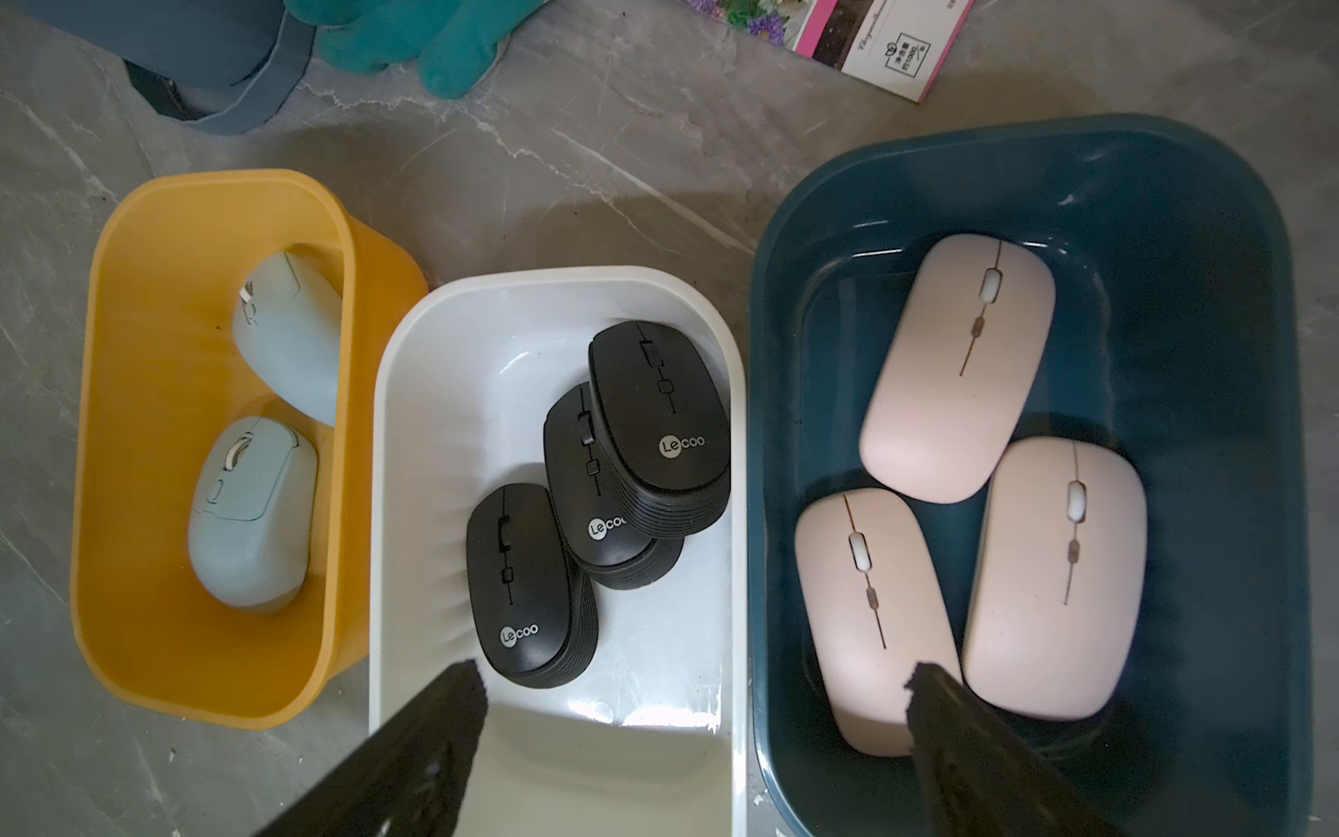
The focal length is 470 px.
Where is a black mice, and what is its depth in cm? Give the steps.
Pixel: (532, 597)
Opposite edges: (470, 598), (584, 574)
Apparent size = √((584 - 470)² + (598 - 574)²) = 116 px
Real size ≈ 5.9 cm
Distance = focal length × real size / apparent size = 470 × 5.9 / 116 = 23.9 cm
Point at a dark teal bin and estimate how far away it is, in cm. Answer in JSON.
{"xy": [1146, 213], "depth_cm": 17.3}
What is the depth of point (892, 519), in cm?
20.8
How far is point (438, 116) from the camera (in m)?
0.281
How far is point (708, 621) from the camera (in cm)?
23.9
